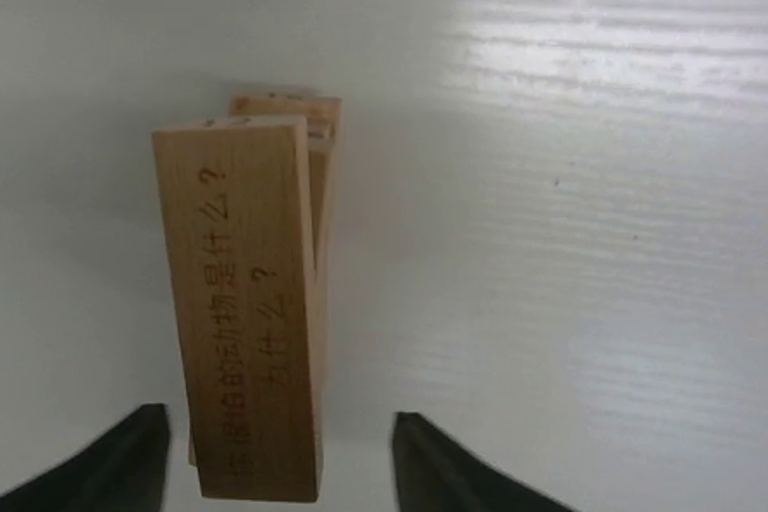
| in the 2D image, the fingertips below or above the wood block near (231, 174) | below |
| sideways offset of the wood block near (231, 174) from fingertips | 0.7 cm left |
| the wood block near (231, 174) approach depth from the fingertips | 1.2 cm |
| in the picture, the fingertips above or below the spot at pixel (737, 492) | above |
